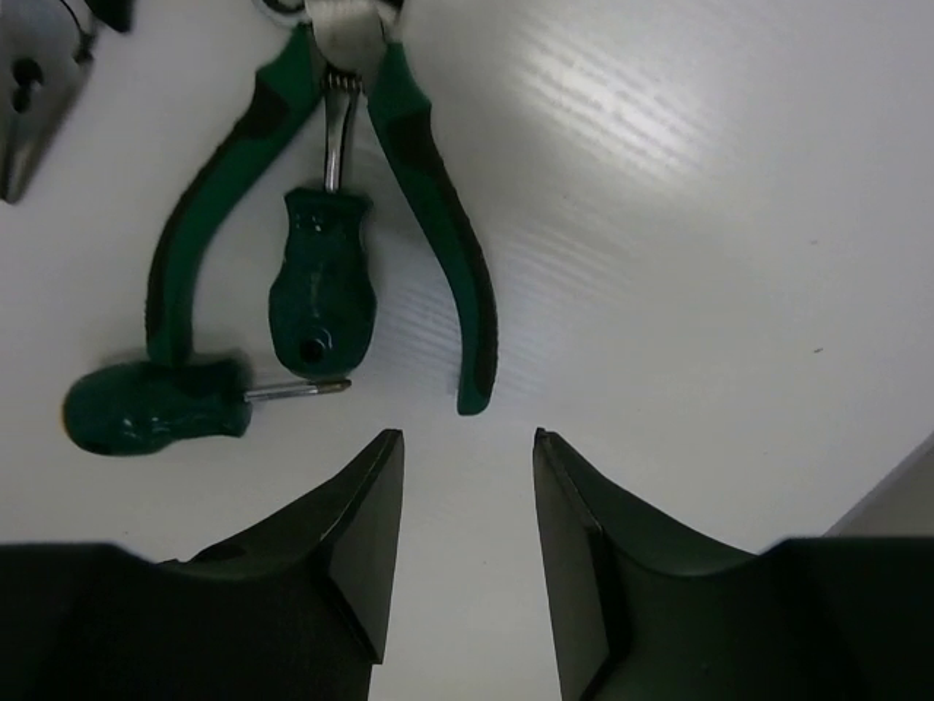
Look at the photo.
1. To guide a person at the camera from the green curved handle @ (400, 108) to the green-handled screwdriver @ (127, 409), do I say go right or left?
left
2. If the items were numbered upward starting from the bottom of the picture, which of the green curved handle @ (400, 108) or the green-handled screwdriver @ (127, 409) gets the smaller number?
the green-handled screwdriver
3. To tow the green-handled screwdriver @ (127, 409) farther from the green curved handle @ (400, 108), which way should the robot drag it, left or right?
left
